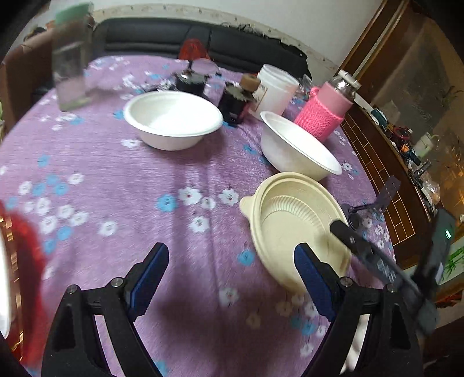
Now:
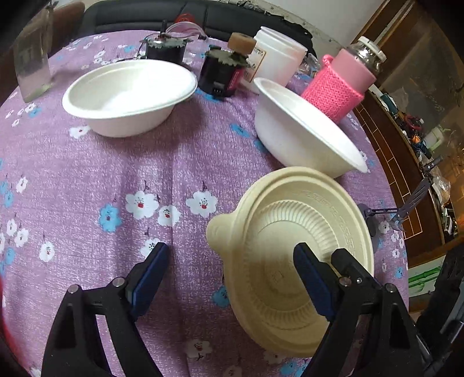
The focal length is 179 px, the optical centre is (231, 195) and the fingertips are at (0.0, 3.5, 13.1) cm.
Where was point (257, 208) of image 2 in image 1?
[264, 199]
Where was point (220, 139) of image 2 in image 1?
[237, 156]
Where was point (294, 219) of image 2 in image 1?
[290, 210]
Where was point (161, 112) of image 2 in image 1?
[200, 136]
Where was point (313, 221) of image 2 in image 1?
[304, 211]
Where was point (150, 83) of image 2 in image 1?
[184, 112]
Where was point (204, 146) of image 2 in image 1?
[227, 160]
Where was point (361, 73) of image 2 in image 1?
[340, 101]
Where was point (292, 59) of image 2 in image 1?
[286, 92]
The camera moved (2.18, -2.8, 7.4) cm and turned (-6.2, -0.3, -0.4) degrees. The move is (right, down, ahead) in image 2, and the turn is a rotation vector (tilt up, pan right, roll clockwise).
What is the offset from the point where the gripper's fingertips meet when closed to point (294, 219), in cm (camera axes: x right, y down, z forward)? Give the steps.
In image 1: (290, 210)
Lens distortion: small
Corrected for the turn = (290, 210) rotated by (6.2, 0.3, 0.4) degrees = (291, 191)
Parallax in y = 191 - 219 = -28 px
Pixels from centre = 191 - 195 = -4 px
Depth = (focal length · move down - pixels from centre · move ahead) / parallax = (179 · (-2.8) - (-4) · 7.4) / (-28) = (-501.2 - (-29.6)) / (-28) = -471.6 / (-28) = 16.8 cm
Right of the camera ≈ 6.2 cm
Down from the camera ≈ 2.4 cm
From the fingertips = (right, down, depth) - fingertips = (6.2, 2.4, 16.8) - (0.0, 3.5, 13.1) = (6.2, -1.1, 3.7) cm
Would the fingertips close on that exact spot? no
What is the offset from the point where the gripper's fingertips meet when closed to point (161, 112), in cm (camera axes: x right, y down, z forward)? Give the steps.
In image 1: (200, 136)
Lens distortion: too large to triangulate
Estimated depth ≈ 12.7 cm
Right of the camera ≈ -5.8 cm
Down from the camera ≈ -6.9 cm
From the fingertips = (right, down, depth) - fingertips = (-5.8, -6.9, 12.7) - (0.0, 3.5, 13.1) = (-5.8, -10.4, -0.4) cm
Would the fingertips close on that exact spot? no
